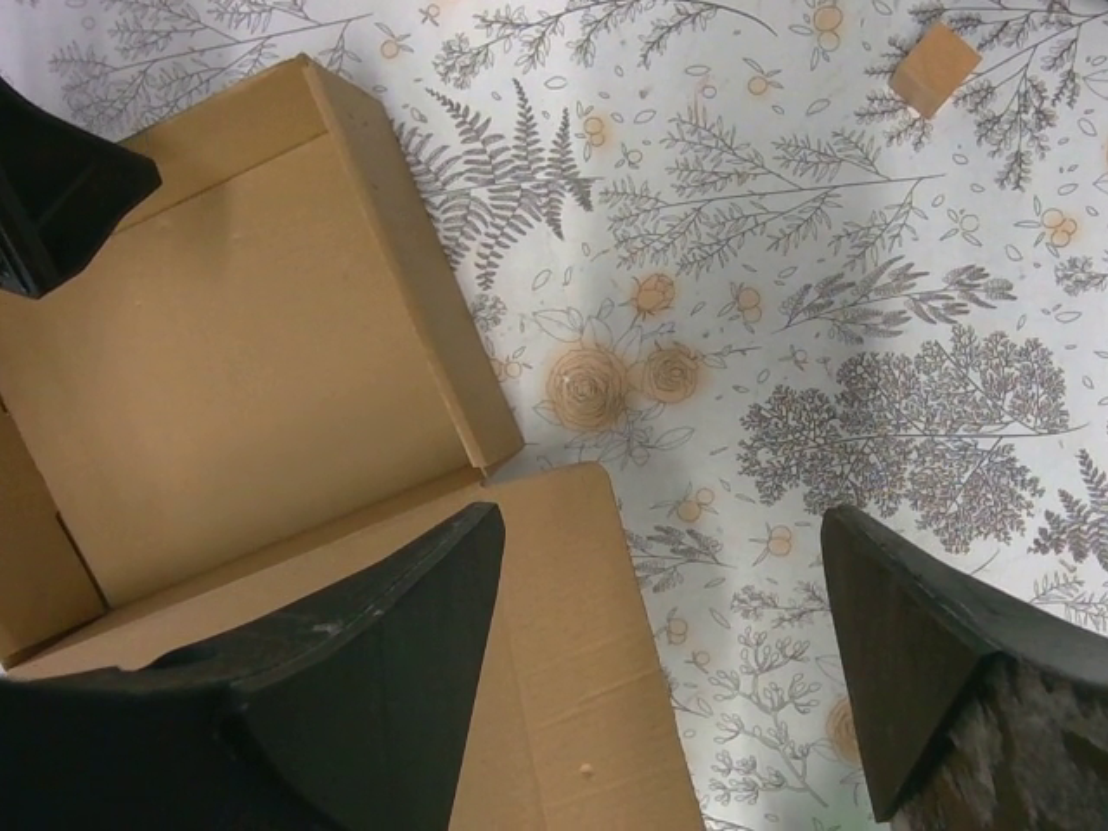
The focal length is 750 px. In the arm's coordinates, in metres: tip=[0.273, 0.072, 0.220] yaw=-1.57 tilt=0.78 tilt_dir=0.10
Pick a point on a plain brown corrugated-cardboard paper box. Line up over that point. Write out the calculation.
Plain brown corrugated-cardboard paper box: pixel (212, 423)
Going straight down, the gripper lands at: (710, 415)
Error right in the picture ≈ -0.259 m
Error up in the picture ≈ -0.006 m
Picture right, in the arm's axes = (cos(yaw), sin(yaw)) = (cos(-1.57), sin(-1.57)) = (0.001, -1.000)
Picture up, in the arm's axes = (-sin(yaw), cos(yaw)) = (1.000, 0.001)
Move = error right × picture right + error up × picture up = -0.259 × (0.001, -1.000) + (-0.006) × (1.000, 0.001) = (-0.006, 0.259) m
New position = tip + move = (0.273, 0.072) + (-0.006, 0.259) = (0.267, 0.331) m
Distance to move = √((-0.006)² + 0.259²) = 0.259 m
Lined up already (within 0.02 m)? 0.259 ≥ 0.02, so no
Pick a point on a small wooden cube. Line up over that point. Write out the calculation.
Small wooden cube: pixel (940, 61)
Going straight down, the gripper lands at: (710, 415)
Error right in the picture ≈ 0.097 m
Error up in the picture ≈ 0.152 m
Picture right, in the arm's axes = (cos(yaw), sin(yaw)) = (cos(-1.57), sin(-1.57)) = (0.001, -1.000)
Picture up, in the arm's axes = (-sin(yaw), cos(yaw)) = (1.000, 0.001)
Move = error right × picture right + error up × picture up = 0.097 × (0.001, -1.000) + 0.152 × (1.000, 0.001) = (0.152, -0.097) m
New position = tip + move = (0.273, 0.072) + (0.152, -0.097) = (0.425, -0.025) m
Distance to move = √(0.152² + (-0.097)²) = 0.180 m
Lined up already (within 0.02 m)? 0.180 ≥ 0.02, so no
